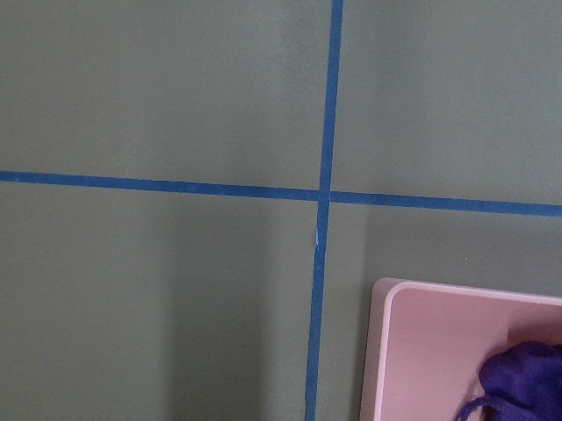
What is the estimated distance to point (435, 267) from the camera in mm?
356

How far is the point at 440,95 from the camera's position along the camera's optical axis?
0.362 metres

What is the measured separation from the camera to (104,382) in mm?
371

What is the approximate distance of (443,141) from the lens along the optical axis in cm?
36.0

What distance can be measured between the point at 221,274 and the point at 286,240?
0.218ft

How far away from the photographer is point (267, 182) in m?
0.369

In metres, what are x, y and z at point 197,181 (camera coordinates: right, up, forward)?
(-0.078, 0.026, 0.373)

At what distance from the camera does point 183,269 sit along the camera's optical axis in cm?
37.1

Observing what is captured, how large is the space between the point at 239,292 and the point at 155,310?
3.09 inches

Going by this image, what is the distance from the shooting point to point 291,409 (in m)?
0.359

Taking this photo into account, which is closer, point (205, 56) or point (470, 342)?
point (470, 342)

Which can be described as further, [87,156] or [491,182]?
[87,156]

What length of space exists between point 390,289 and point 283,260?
0.416 feet

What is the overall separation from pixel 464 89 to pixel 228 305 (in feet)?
0.940

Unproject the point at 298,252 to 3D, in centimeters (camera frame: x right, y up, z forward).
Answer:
(1.4, -3.9, 36.5)

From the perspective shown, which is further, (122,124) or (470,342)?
(122,124)

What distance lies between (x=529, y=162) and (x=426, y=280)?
13.7cm

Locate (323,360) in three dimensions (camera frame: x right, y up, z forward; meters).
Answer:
(0.037, -0.134, 0.359)

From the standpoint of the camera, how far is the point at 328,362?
359 mm

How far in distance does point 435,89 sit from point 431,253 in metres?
0.146

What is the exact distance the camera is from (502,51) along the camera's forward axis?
359 mm
